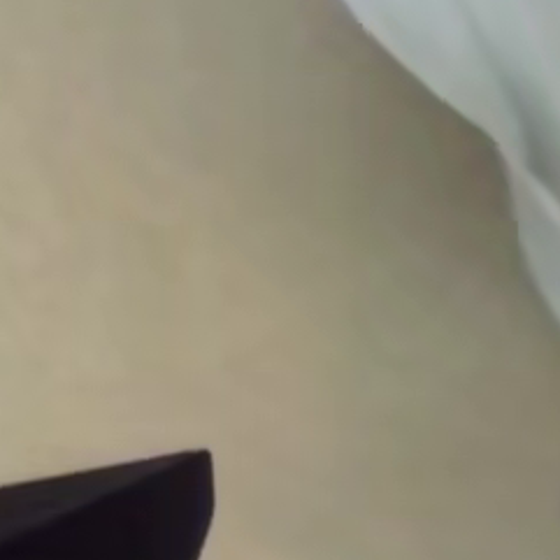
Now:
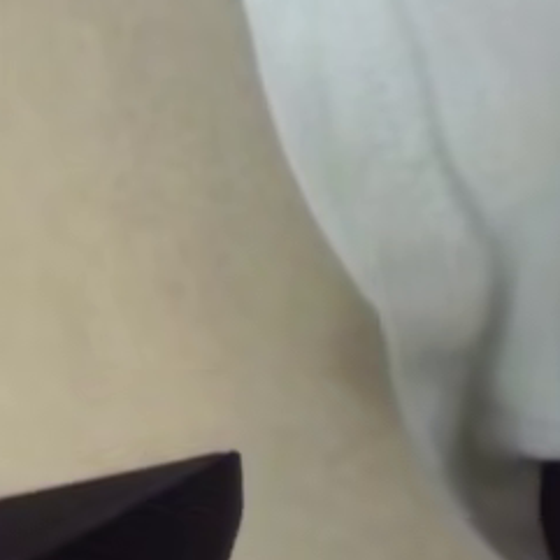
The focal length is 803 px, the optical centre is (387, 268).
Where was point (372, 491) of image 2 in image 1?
[447, 342]
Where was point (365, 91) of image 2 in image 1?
[406, 3]
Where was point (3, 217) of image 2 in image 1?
[78, 183]
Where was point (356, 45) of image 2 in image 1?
out of view
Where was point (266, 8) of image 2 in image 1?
out of view
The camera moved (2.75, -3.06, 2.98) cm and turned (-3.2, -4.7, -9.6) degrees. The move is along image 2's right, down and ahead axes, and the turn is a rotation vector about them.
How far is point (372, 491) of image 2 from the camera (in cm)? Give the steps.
In image 1: (447, 342)
Lens distortion: too large to triangulate
Depth by eye ≈ 14.1 cm
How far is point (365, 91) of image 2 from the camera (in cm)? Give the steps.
In image 1: (406, 3)
Lens distortion: too large to triangulate
Depth by eye ≈ 11.2 cm
